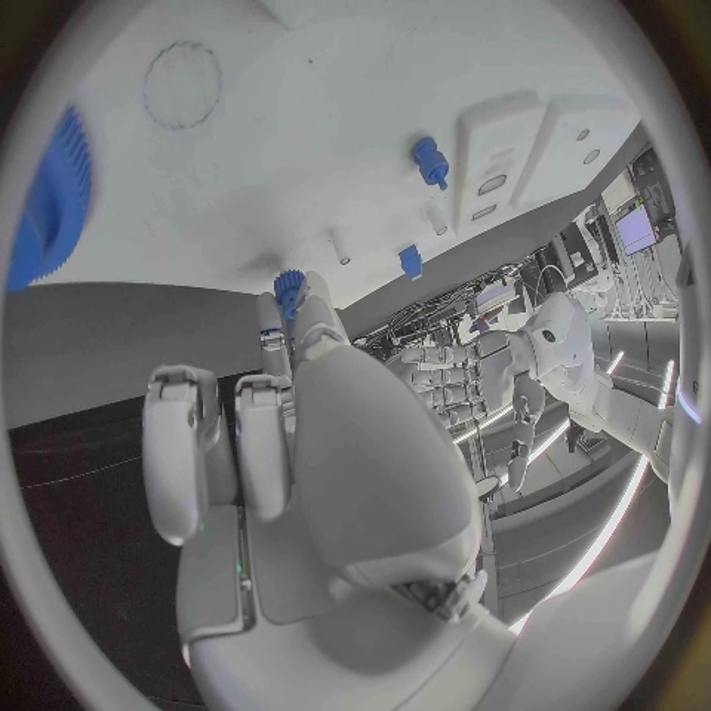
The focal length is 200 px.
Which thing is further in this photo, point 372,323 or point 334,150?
point 372,323

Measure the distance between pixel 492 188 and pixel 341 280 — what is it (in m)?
0.147

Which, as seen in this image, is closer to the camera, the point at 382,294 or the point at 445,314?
the point at 382,294

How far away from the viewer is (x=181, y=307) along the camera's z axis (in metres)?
0.114

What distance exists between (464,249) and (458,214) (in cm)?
14.4

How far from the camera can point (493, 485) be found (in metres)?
0.605

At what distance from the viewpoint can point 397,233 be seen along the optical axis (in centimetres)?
14.7

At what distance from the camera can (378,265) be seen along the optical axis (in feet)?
0.631

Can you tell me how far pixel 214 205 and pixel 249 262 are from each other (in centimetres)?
4.7

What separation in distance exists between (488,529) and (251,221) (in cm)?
315.3

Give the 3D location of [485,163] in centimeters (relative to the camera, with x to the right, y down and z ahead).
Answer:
(7.8, -8.8, 7.8)

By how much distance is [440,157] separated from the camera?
0.069 metres

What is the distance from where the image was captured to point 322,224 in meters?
0.108

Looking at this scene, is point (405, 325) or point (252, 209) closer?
point (252, 209)

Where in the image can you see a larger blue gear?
(54, 194)

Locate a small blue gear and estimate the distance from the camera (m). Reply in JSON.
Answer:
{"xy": [289, 286], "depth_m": 0.120}

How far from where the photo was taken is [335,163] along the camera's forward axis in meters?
0.073

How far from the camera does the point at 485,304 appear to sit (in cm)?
74.2

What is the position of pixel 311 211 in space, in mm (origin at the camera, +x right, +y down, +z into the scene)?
(-20, -61, 95)
